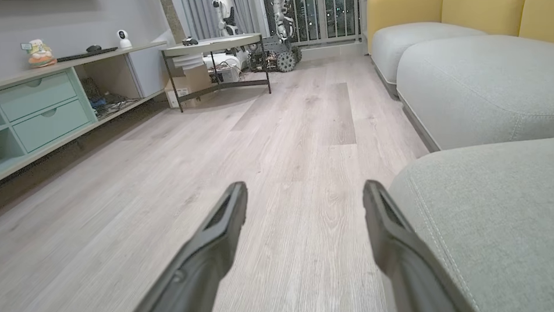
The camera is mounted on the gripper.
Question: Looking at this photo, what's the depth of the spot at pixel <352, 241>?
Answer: 80.4 cm

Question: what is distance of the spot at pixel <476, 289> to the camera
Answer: 25.5 cm

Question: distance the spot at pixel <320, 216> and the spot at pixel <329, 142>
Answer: 54.0 cm

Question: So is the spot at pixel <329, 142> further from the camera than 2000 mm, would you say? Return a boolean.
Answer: false

